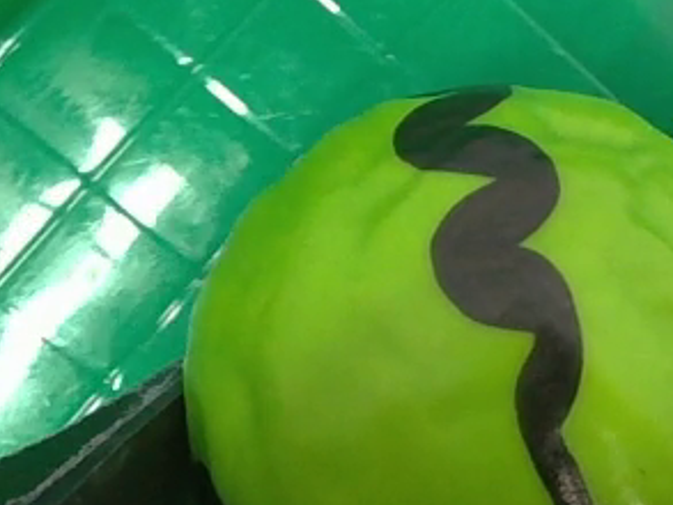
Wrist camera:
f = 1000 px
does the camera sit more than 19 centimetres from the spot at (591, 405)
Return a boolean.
false
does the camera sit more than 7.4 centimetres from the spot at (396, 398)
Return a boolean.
true
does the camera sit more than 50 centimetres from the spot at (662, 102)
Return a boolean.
false
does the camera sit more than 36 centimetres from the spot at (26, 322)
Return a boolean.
false
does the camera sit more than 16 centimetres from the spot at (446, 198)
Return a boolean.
false
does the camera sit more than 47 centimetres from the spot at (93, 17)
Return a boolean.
false
